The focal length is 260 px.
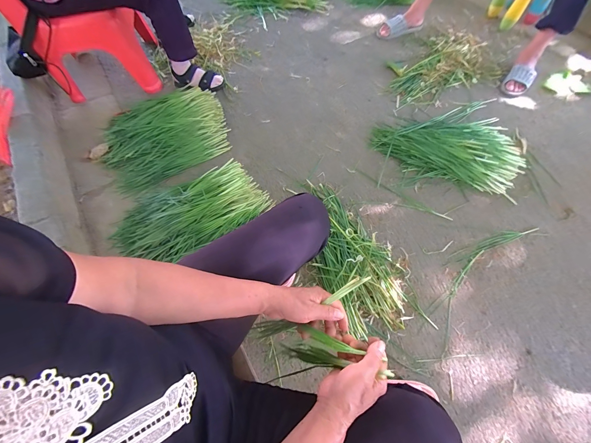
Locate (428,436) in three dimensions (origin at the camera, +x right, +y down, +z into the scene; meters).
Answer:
(0.166, 0.268, 0.321)

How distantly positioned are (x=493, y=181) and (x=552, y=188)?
0.23m

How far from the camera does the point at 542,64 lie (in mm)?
1254

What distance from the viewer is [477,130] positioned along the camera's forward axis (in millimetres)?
1057

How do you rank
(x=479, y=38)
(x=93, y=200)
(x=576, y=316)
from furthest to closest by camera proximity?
(x=479, y=38) > (x=93, y=200) > (x=576, y=316)

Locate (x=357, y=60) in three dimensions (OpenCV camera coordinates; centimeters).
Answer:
(30.5, -78.4, 125.0)

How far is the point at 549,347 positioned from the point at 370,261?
22.00 inches

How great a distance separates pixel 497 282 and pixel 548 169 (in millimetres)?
556

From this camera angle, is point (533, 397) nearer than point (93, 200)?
Yes

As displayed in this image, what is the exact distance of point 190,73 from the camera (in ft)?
3.61

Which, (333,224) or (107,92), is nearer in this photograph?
(333,224)

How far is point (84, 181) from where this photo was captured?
0.99 m

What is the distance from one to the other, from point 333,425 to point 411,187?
0.85 metres

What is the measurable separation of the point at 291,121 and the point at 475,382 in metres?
1.08

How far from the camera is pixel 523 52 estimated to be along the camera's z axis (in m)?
1.19

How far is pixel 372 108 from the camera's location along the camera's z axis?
1.13 m

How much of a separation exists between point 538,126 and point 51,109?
2.11 meters

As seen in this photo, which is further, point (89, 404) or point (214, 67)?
point (214, 67)

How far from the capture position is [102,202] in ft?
3.09

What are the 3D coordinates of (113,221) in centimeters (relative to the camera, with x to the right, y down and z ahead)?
(-64.8, 0.0, 91.0)

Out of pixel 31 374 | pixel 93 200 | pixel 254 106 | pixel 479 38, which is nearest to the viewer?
pixel 31 374

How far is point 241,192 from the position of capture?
81.7 centimetres

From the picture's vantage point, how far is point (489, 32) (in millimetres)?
1386
